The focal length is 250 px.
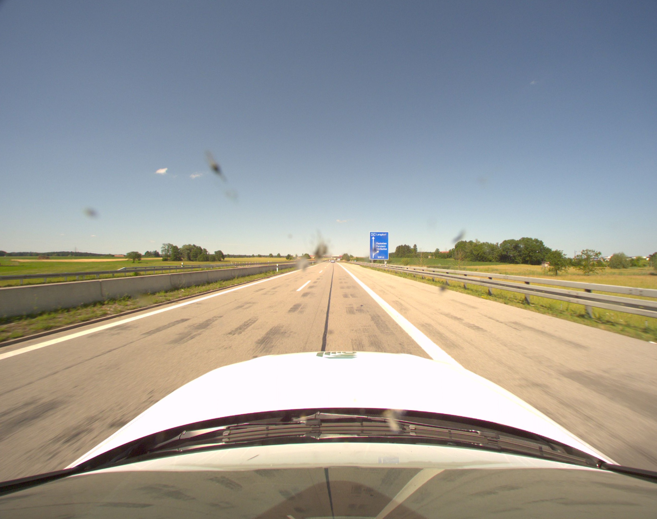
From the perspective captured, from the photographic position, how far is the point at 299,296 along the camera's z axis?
10649mm

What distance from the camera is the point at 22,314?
20.3 ft

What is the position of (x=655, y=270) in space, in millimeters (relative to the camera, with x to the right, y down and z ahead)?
(94604, 3493, 72208)

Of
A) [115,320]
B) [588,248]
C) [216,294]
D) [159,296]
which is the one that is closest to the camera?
[115,320]

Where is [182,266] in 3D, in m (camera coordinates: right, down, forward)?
(-20.91, 1.15, 34.14)

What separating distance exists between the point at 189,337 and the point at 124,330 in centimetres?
197

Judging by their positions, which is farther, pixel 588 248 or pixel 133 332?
pixel 588 248

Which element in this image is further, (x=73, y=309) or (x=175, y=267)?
(x=175, y=267)

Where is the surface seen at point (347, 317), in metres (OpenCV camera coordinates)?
(0.40, 1.58, 6.64)

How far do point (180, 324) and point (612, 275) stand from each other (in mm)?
95128

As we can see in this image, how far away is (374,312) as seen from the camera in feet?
23.1

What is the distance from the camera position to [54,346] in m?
4.68

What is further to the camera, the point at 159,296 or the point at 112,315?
the point at 159,296

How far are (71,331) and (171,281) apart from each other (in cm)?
659

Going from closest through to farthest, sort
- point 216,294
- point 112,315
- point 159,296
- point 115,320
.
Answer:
point 115,320 < point 112,315 < point 159,296 < point 216,294

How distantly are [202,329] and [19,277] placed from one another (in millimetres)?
20595

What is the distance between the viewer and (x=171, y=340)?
16.3 feet

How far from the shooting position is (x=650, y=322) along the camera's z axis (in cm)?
507

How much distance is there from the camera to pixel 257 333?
5238 mm

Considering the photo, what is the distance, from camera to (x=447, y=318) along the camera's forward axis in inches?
249

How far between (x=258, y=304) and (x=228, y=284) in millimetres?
7738

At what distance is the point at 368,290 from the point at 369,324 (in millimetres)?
6928

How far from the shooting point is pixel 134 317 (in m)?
6.98
